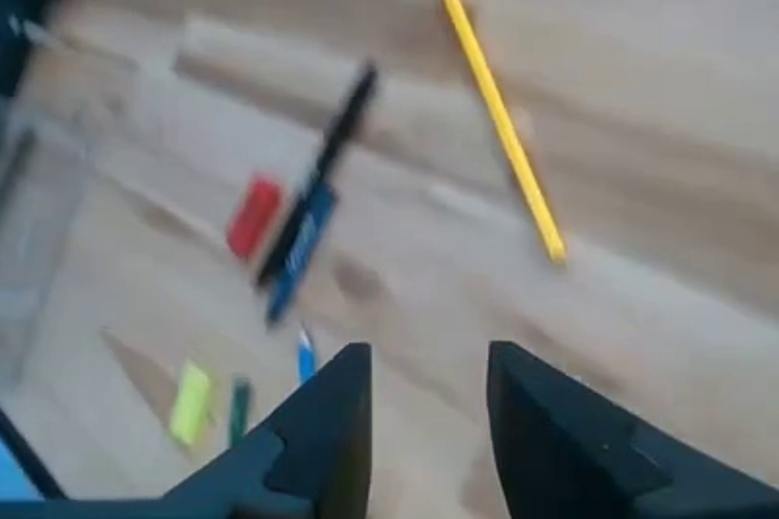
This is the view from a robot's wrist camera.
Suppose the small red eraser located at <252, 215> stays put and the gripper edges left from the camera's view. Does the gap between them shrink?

yes

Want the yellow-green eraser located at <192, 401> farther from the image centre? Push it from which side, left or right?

right

